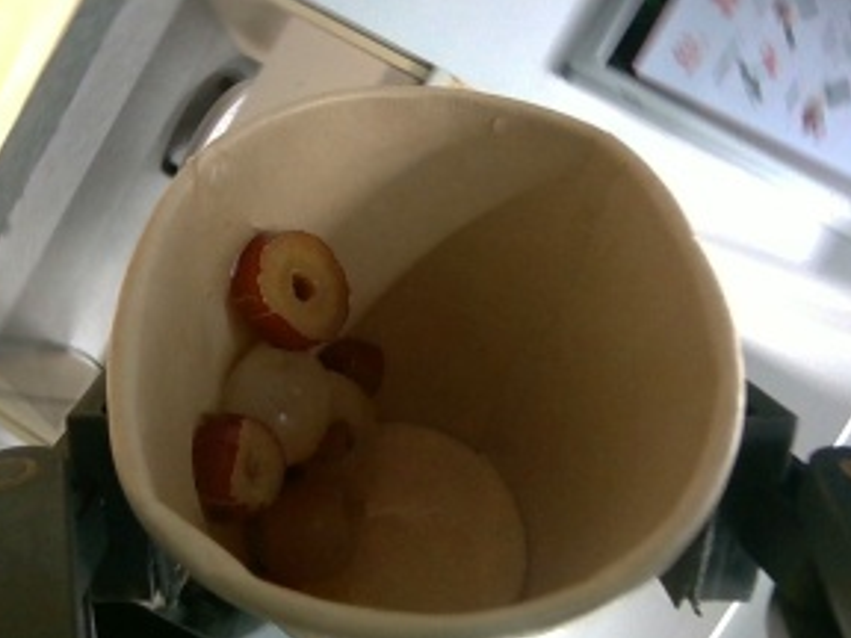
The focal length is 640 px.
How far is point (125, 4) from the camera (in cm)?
143.2
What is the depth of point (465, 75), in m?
1.406
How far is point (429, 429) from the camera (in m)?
0.159
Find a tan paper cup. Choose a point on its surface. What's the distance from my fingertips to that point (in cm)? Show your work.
Where the fingertips would meet: at (394, 341), depth ≈ 11.2 cm
Tan paper cup: at (539, 302), depth ≈ 11.7 cm
Forward = object depth − fingertip depth = 11.7 − 11.2 = 0.5 cm
Right of the fingertips ≈ 2.7 cm
Down from the fingertips ≈ -0.7 cm
Straight-line distance = √(forward² + right² + down²) = √(0.5² + 2.7² + (-0.7)²) = 2.8 cm
